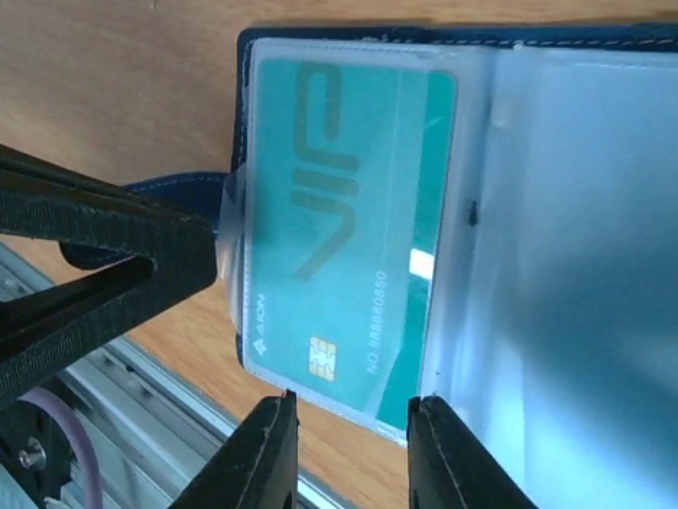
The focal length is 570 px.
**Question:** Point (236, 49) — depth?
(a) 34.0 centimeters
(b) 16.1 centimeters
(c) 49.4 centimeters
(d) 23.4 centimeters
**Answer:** b

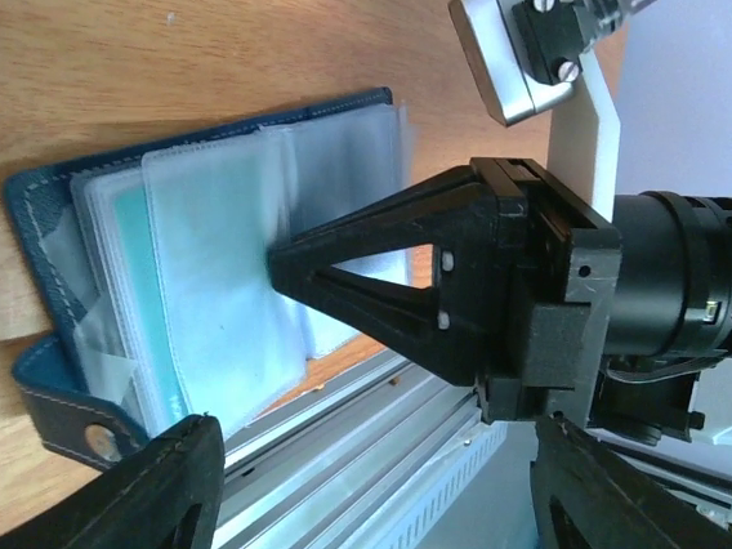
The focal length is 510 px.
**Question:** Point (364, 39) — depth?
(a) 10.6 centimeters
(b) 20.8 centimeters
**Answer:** b

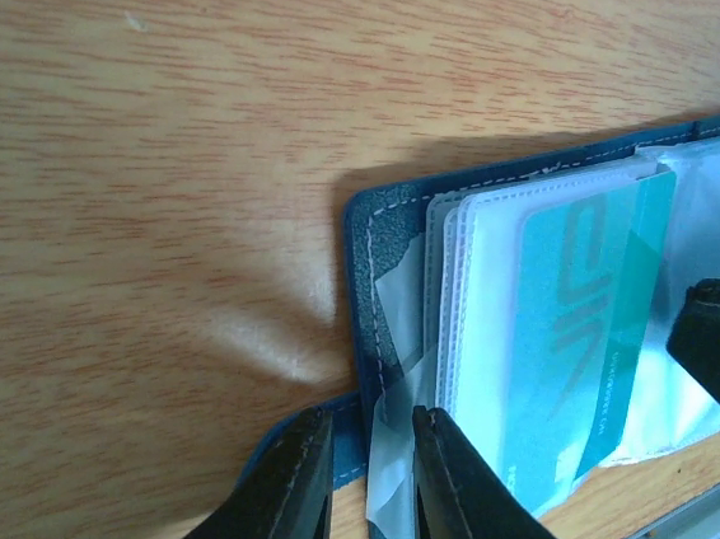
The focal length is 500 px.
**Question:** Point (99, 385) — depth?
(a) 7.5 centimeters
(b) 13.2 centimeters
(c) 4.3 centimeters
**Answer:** a

